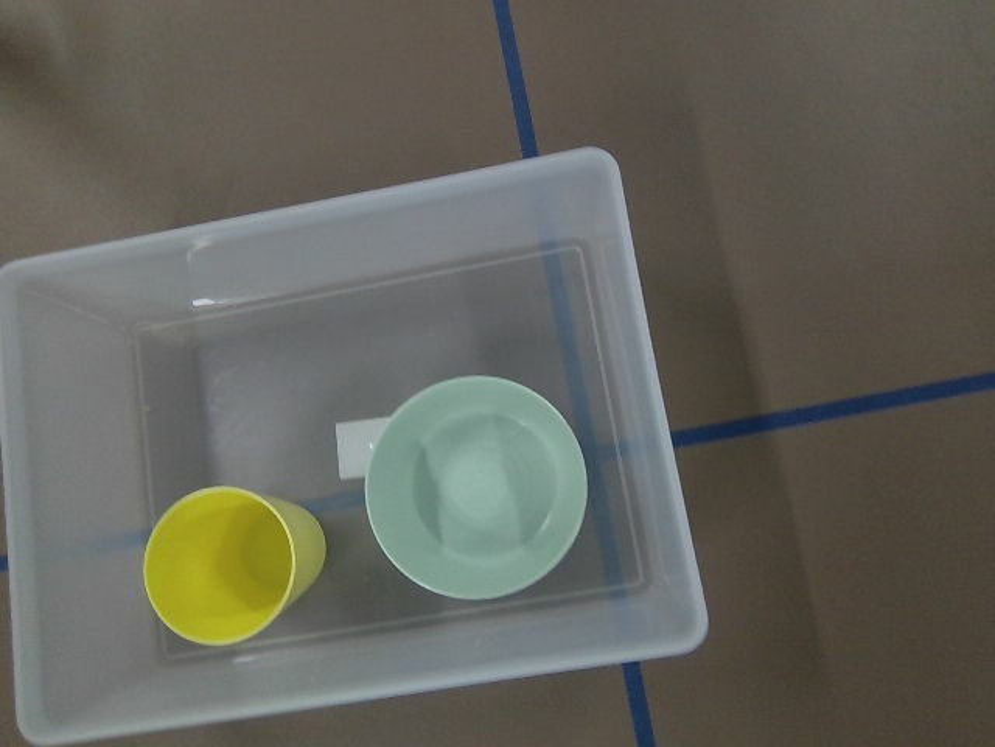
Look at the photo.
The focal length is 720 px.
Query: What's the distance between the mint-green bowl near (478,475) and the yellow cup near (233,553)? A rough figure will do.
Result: Looks like 150 millimetres.
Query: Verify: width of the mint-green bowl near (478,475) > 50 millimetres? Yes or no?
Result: yes
